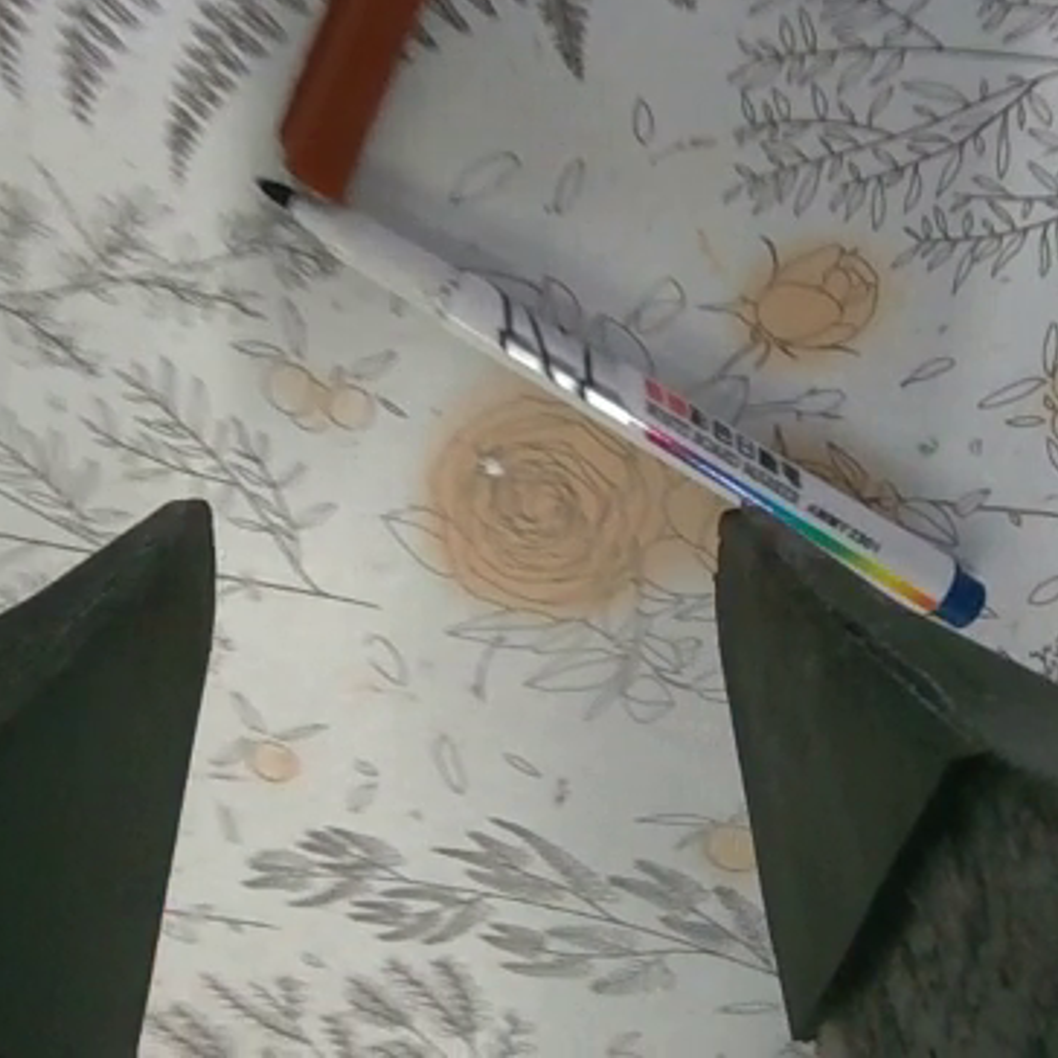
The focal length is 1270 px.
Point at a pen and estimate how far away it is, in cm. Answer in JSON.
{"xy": [617, 390], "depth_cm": 20.0}
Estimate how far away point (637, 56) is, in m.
0.191
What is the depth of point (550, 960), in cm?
24.9
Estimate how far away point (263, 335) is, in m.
0.214
